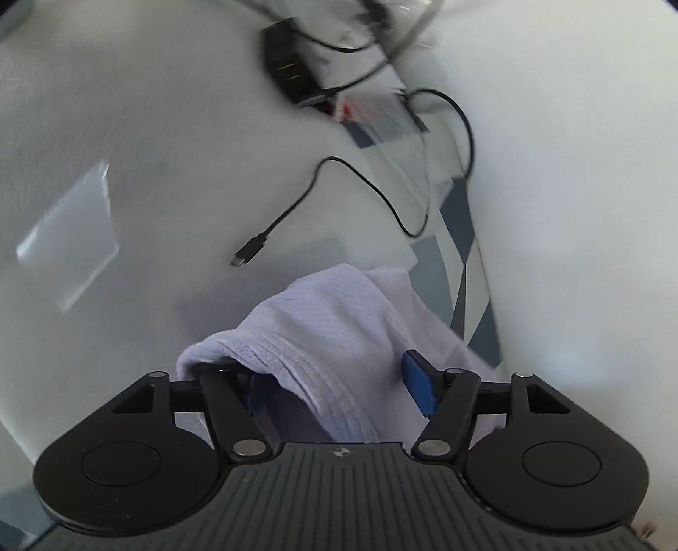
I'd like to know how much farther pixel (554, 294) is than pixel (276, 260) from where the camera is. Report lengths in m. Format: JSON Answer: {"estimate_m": 0.193}
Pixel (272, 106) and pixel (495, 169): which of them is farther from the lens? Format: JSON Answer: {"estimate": "pixel (495, 169)"}
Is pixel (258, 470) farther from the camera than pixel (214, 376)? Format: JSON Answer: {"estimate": false}
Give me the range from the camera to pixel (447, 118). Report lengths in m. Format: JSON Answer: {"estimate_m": 0.347}
